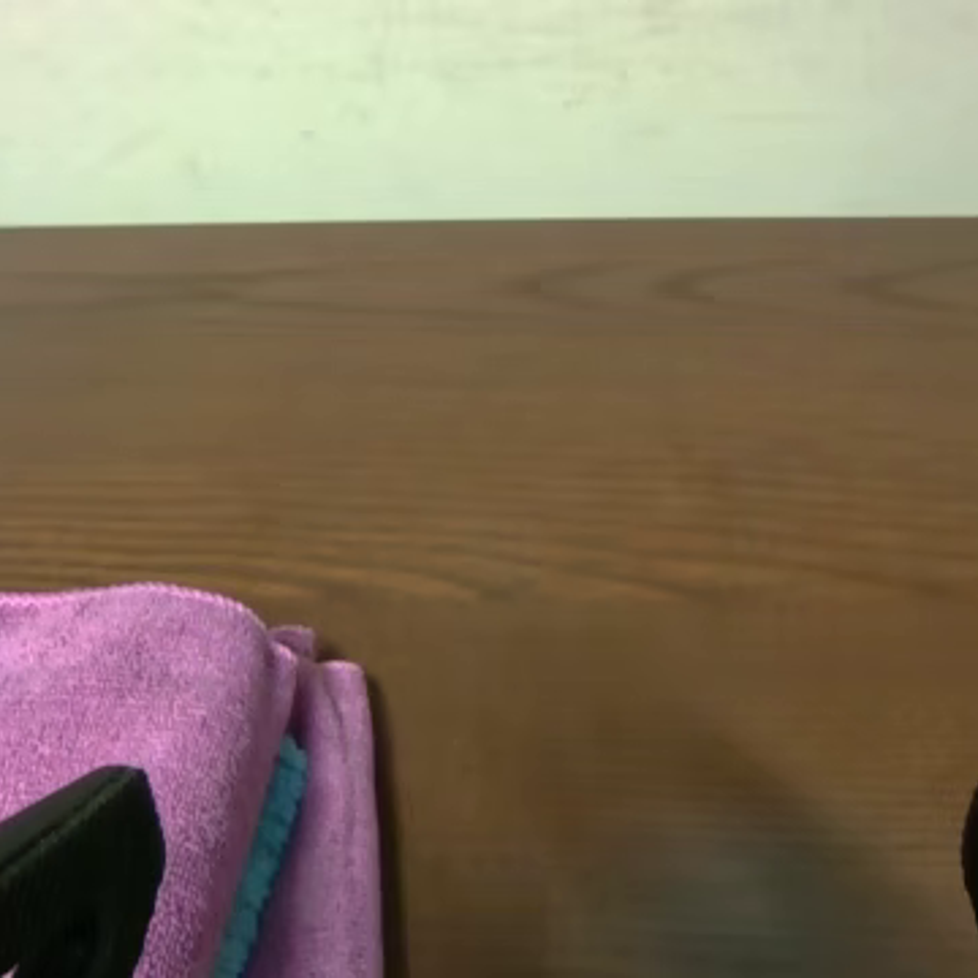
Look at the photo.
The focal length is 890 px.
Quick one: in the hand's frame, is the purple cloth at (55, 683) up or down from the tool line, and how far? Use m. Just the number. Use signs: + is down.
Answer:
0.051
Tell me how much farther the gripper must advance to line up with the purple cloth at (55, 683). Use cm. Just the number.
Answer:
8.4
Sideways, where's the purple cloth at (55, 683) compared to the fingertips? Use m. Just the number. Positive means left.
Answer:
0.108
